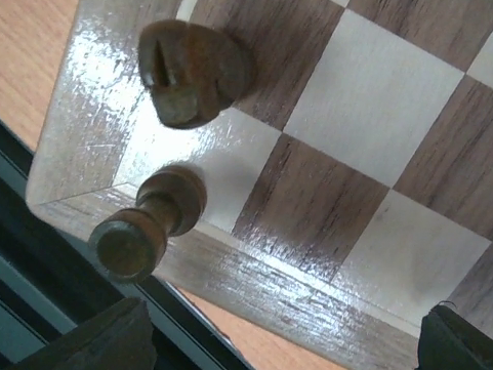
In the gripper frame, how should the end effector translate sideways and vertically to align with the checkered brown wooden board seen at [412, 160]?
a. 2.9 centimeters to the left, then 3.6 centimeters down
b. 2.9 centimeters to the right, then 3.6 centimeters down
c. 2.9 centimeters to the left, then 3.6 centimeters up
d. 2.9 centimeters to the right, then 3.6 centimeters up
d
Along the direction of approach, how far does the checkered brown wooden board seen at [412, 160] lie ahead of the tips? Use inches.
0.7 inches.
